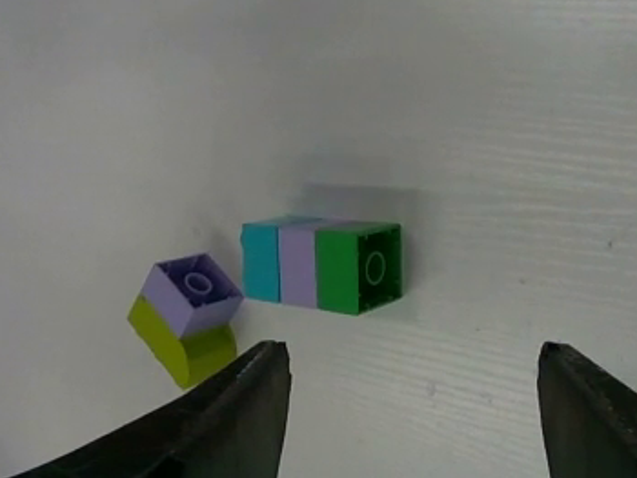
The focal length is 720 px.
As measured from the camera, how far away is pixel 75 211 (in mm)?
422

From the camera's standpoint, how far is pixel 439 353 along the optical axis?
0.28 m

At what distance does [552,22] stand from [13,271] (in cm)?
36.8

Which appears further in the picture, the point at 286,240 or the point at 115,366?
the point at 115,366

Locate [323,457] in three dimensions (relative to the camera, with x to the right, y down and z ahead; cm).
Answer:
(0.2, 10.1, 33.2)

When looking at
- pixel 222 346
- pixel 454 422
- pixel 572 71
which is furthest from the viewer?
pixel 222 346

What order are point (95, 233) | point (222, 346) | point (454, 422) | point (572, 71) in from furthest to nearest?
point (95, 233)
point (222, 346)
point (454, 422)
point (572, 71)

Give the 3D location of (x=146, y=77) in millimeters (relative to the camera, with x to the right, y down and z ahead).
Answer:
(-84, -80, 369)

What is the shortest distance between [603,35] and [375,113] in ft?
0.31

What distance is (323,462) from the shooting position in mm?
333

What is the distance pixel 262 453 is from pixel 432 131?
17.4cm

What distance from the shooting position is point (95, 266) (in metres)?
0.42

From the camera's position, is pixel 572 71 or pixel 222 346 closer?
pixel 572 71

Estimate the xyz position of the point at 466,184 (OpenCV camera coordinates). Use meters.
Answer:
(0.056, -0.021, 0.267)

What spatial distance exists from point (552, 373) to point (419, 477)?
0.618 ft

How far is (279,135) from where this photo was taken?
1.052 feet

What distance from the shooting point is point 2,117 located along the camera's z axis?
45.2 cm

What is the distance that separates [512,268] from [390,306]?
0.06 meters

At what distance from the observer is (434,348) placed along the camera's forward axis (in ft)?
0.94

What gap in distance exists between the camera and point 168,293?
33.6cm

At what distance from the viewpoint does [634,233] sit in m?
0.23

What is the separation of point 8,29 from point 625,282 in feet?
1.22

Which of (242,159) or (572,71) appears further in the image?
(242,159)
